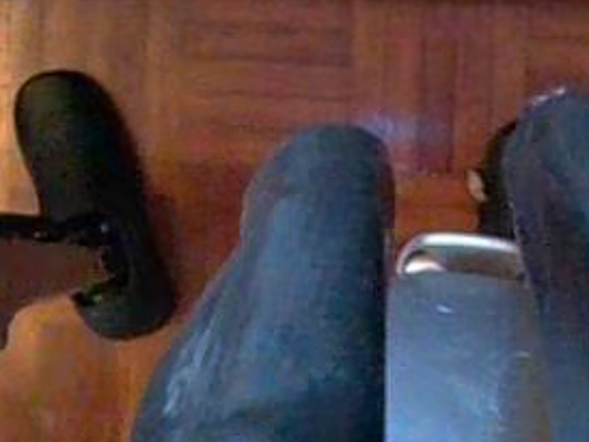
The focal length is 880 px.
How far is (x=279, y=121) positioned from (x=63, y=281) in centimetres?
18.6

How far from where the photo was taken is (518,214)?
9.1 cm

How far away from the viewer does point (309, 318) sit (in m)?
0.06

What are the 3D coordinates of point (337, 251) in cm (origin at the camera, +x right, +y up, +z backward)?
(0.4, -0.2, -6.9)

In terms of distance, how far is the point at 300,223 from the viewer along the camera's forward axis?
0.237ft

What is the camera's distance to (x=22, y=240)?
587mm

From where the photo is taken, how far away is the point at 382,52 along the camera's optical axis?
25.02 inches

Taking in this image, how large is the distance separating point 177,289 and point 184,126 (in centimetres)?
12.7

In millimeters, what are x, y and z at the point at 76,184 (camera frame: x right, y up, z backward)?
(-159, 29, -681)

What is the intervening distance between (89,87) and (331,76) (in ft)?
0.60

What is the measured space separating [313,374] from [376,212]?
0.02 meters

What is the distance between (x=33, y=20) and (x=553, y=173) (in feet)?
2.15

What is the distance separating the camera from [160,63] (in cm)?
66.6

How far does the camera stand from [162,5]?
0.66 m

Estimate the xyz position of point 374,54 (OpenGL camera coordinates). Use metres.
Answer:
(0.060, 0.124, -0.637)

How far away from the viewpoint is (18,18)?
0.68 m

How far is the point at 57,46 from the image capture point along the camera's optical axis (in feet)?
2.23
